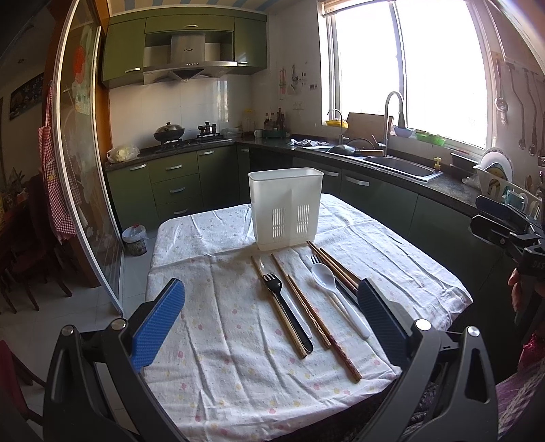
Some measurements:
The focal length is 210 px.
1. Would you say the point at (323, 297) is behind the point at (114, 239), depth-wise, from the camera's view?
no
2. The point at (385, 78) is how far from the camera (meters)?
1.1 m
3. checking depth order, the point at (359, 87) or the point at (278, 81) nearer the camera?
the point at (359, 87)
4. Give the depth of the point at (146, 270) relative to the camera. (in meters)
1.4 m
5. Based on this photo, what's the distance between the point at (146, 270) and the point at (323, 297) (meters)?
1.5 m
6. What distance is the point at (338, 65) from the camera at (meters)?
1.4 m
